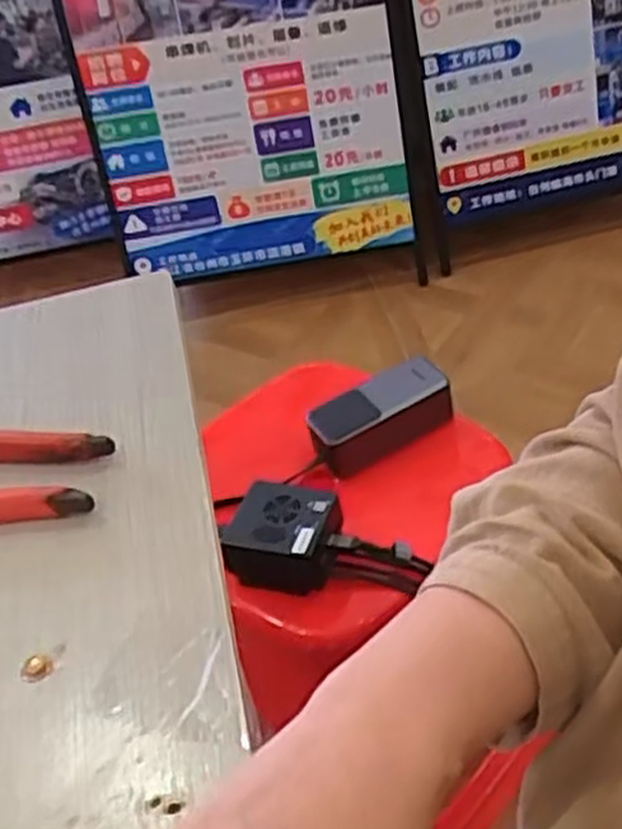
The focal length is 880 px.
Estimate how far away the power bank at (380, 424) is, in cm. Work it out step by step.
Endpoints: (315, 452), (447, 378)
True size ≈ 13.3 cm
Size in the image = √((447 - 315)² + (452 - 378)²) = 151 px
Depth = focal length × true size / size in the image = 880 × 13.3 / 151 = 77.5 cm
